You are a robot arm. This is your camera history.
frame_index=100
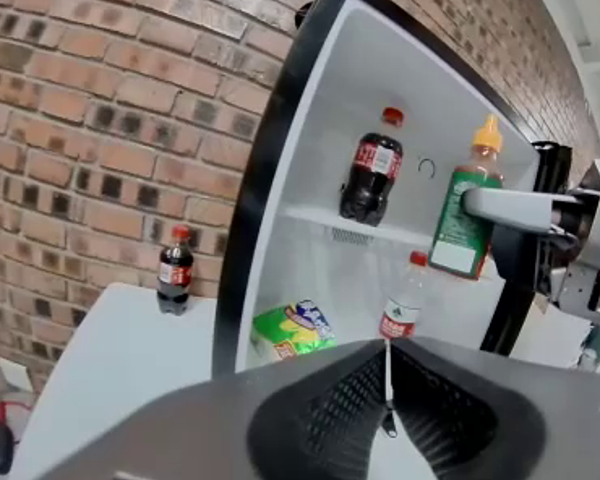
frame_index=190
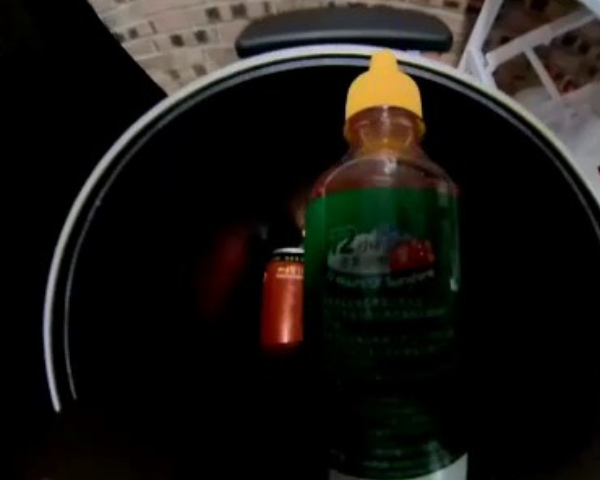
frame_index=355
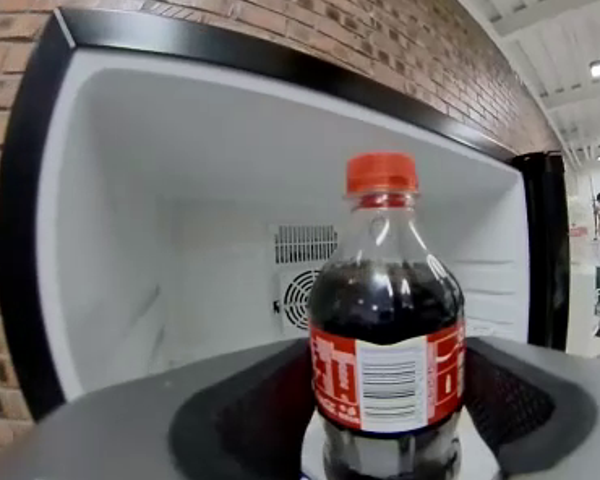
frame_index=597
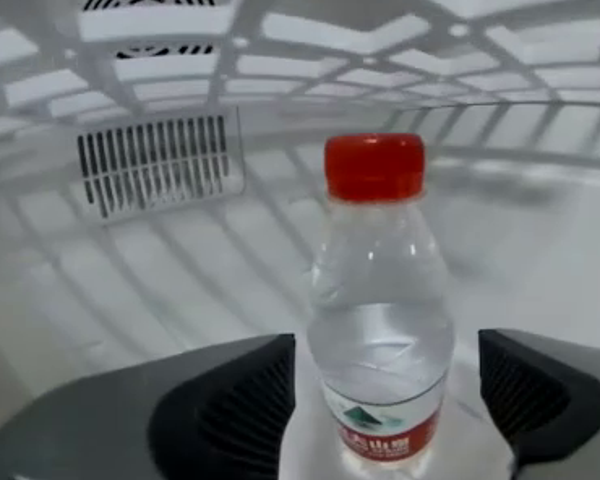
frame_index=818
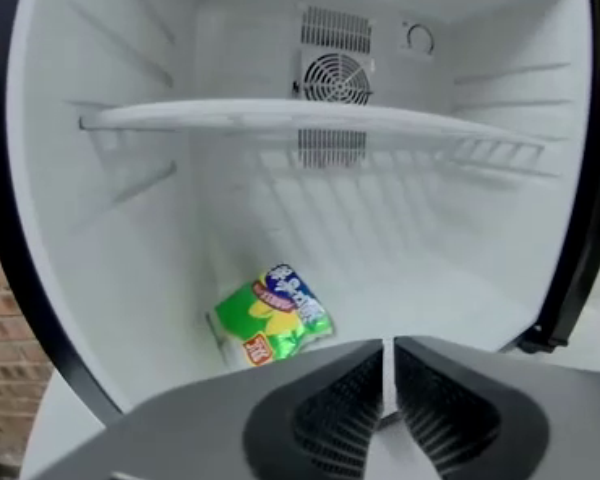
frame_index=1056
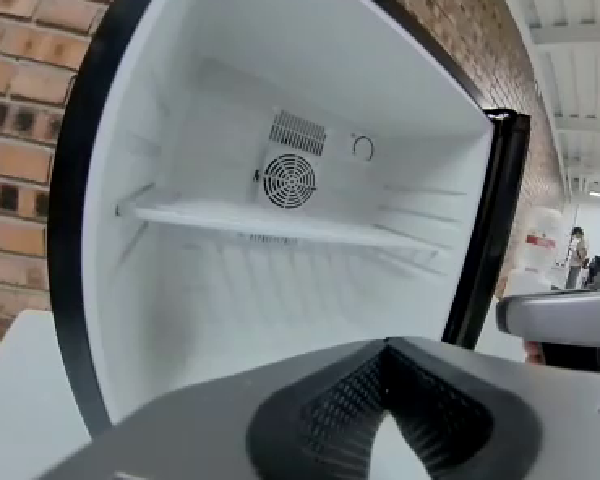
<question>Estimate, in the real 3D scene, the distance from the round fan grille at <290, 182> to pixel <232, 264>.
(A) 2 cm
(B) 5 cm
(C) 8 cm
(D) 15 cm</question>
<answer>(D) 15 cm</answer>
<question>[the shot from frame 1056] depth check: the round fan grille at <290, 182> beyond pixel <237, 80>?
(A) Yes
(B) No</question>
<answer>(A) Yes</answer>
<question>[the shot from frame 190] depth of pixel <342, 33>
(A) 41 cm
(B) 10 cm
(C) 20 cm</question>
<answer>(C) 20 cm</answer>
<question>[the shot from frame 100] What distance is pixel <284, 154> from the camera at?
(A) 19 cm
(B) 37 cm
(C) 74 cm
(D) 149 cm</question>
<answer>(A) 19 cm</answer>
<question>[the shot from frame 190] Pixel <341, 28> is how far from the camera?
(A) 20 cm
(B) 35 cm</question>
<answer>(A) 20 cm</answer>
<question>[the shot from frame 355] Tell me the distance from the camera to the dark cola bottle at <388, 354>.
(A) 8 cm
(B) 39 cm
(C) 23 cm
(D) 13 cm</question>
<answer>(A) 8 cm</answer>
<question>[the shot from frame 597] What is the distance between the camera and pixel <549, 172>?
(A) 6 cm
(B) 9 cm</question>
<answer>(B) 9 cm</answer>
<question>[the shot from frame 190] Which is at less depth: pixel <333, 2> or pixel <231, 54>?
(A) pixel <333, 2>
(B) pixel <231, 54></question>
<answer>(A) pixel <333, 2></answer>
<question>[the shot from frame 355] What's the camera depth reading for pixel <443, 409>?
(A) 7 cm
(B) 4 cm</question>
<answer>(A) 7 cm</answer>
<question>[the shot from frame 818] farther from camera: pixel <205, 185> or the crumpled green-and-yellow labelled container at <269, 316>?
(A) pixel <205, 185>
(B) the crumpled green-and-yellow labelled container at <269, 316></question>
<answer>(A) pixel <205, 185></answer>
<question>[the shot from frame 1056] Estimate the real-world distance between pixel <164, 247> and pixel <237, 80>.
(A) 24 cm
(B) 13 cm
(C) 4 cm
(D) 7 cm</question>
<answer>(A) 24 cm</answer>
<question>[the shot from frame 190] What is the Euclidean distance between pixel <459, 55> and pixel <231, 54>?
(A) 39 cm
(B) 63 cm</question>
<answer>(B) 63 cm</answer>
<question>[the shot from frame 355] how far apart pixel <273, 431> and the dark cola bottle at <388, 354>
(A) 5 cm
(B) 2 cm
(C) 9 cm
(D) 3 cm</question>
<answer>(A) 5 cm</answer>
